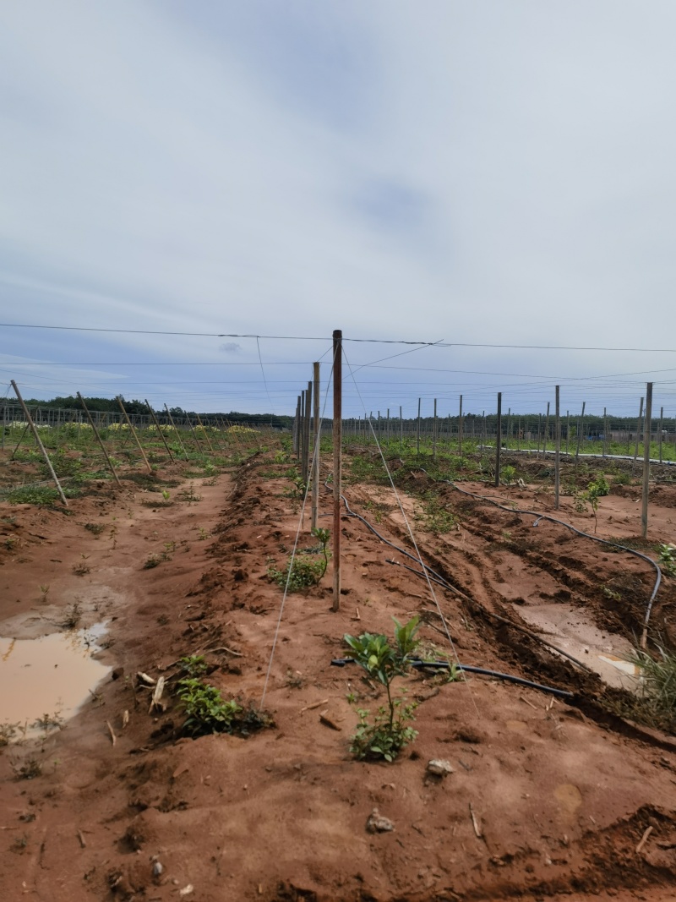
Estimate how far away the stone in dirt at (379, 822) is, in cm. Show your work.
Edge pixels: (365, 826), (394, 826)
True span ≈ 13.6 cm
Span in pixels = 394 - 365 = 29 px
Focal length ≈ 530 px
Distance = focal length · true span / span in pixels = 530 · 13.6 / 29 = 248.6 cm
